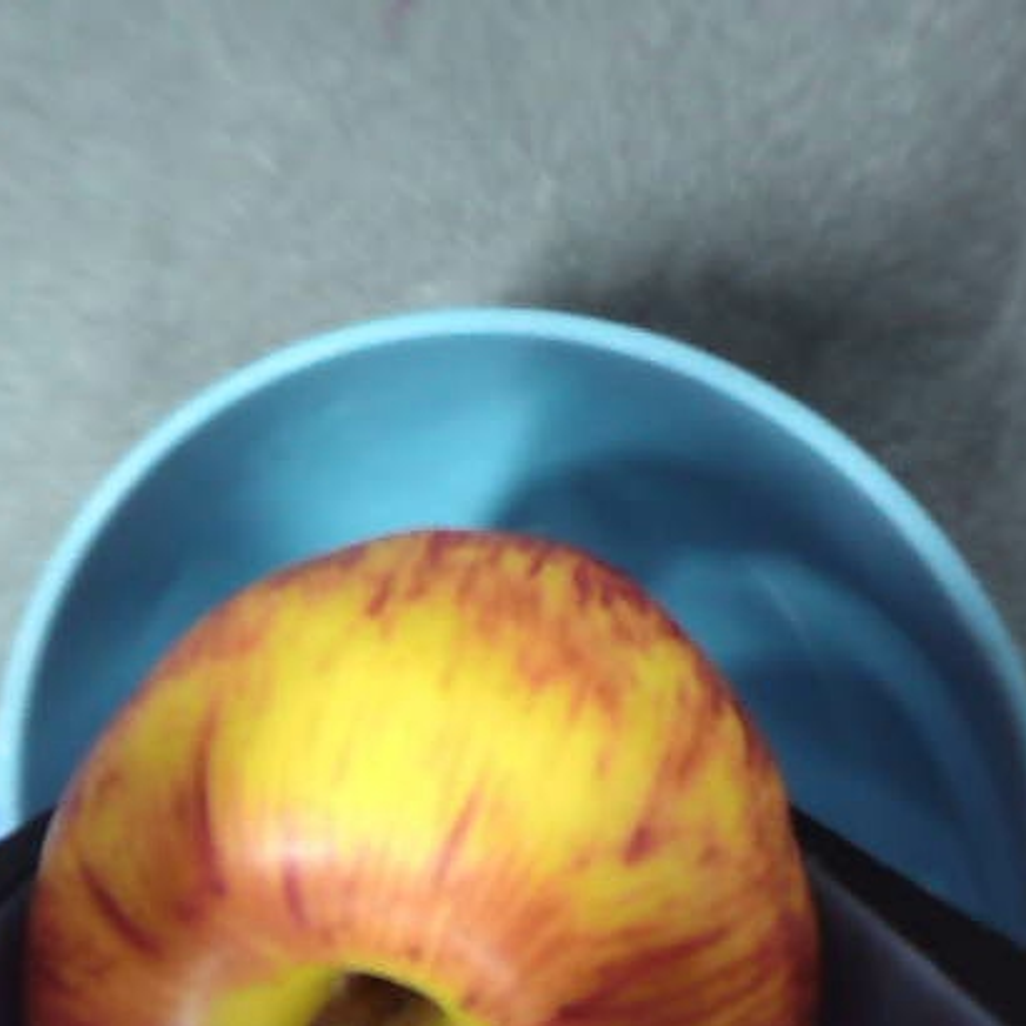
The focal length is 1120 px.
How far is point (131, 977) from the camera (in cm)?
8.6
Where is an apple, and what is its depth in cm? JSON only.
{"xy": [429, 832], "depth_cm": 8.0}
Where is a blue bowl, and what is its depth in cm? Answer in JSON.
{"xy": [601, 436], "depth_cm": 14.9}
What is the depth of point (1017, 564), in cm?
16.0
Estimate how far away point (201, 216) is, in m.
0.187
